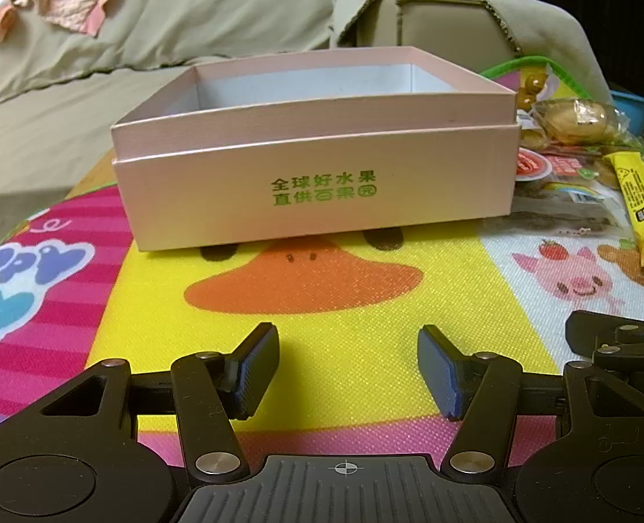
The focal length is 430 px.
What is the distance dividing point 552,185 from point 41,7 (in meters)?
1.226

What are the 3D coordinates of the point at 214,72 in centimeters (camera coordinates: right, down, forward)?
(-9.2, -15.7, 33.0)

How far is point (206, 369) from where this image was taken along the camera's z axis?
9.6 centimetres

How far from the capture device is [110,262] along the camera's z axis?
0.207 metres

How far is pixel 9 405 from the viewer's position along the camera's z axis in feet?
0.432

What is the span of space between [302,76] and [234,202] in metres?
0.189

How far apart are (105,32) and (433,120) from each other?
1082 millimetres

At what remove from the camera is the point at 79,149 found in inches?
22.06

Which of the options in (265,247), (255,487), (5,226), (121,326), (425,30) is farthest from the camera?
(5,226)

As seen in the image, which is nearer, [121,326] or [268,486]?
[268,486]

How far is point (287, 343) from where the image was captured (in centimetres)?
16.9

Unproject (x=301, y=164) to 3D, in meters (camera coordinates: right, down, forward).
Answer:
(-0.009, -0.042, 0.187)

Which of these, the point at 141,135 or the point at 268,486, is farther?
the point at 141,135

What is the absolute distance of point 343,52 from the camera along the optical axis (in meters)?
0.329

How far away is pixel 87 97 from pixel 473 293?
0.842 metres

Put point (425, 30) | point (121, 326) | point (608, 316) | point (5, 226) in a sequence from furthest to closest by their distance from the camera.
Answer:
point (5, 226) → point (425, 30) → point (121, 326) → point (608, 316)

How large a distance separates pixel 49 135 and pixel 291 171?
628mm

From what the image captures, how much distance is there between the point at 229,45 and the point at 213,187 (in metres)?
0.916

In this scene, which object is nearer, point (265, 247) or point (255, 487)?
point (255, 487)

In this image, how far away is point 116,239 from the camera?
0.729 ft

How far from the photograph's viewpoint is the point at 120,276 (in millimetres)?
199

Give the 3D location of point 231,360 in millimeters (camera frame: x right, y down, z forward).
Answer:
(-24, 26, 110)

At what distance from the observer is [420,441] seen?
13.1cm
